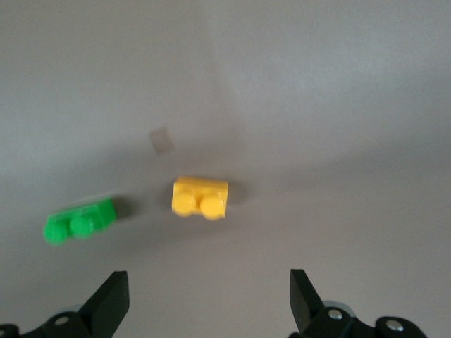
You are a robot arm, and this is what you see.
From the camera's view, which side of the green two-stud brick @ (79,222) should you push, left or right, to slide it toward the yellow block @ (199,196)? Left.
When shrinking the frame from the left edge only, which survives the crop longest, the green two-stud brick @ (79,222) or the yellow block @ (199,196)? The yellow block.
